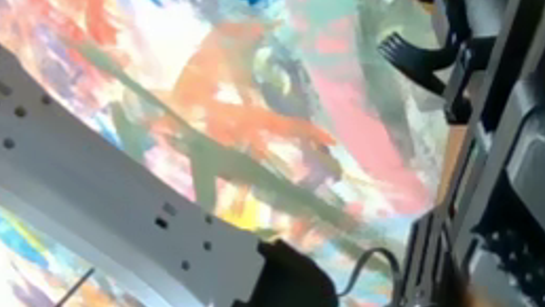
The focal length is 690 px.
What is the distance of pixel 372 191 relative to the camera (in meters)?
1.154

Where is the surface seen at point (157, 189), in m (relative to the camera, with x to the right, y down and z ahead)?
(-0.063, 0.021, 0.402)

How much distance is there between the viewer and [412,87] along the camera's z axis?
0.994 meters

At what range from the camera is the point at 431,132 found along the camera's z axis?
103.3 centimetres

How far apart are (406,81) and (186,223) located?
2.149ft

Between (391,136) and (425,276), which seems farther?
(391,136)

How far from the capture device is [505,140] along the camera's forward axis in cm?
13.9

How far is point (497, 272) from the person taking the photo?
151 millimetres

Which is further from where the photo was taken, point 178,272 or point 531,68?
point 178,272

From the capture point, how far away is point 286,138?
1.147m

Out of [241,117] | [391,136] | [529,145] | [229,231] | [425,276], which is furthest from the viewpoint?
[241,117]

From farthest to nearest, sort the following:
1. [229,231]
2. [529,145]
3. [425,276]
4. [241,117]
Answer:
[241,117]
[425,276]
[229,231]
[529,145]

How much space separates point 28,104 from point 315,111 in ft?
2.424

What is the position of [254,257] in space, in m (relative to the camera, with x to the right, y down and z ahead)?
(-0.009, 0.063, 0.419)

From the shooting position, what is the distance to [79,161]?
0.379m

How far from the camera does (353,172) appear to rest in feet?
3.750

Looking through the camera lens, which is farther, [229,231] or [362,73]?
[362,73]

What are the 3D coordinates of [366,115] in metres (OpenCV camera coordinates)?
(0.147, -0.058, 1.055)

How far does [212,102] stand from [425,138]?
13.83 inches

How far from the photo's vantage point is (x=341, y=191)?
118.1cm

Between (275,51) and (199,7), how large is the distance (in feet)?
0.407

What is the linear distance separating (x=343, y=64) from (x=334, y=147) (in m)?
0.161

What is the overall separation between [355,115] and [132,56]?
367 mm
